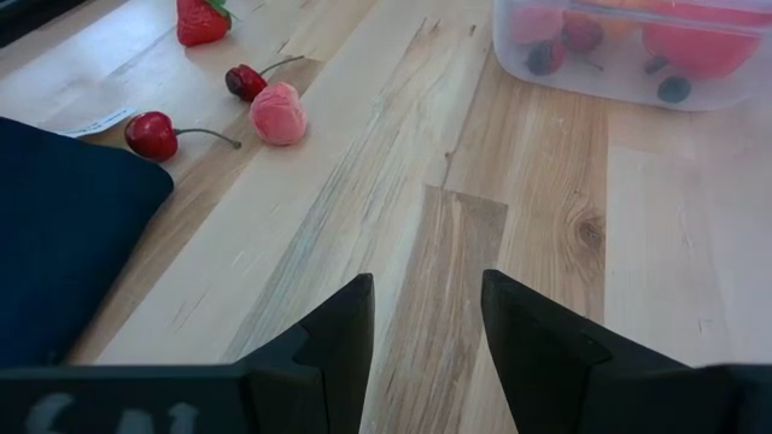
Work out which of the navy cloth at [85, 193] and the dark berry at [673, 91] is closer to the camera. Measured from the camera, the closer of the navy cloth at [85, 193] and the dark berry at [673, 91] is the navy cloth.
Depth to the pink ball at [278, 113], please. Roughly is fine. The pink ball at [278, 113] is at a depth of 20 centimeters.
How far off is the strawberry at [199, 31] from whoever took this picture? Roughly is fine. The strawberry at [199, 31] is at a depth of 26 centimeters.
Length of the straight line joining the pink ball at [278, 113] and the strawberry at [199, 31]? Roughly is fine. The distance of the pink ball at [278, 113] from the strawberry at [199, 31] is about 12 centimeters.
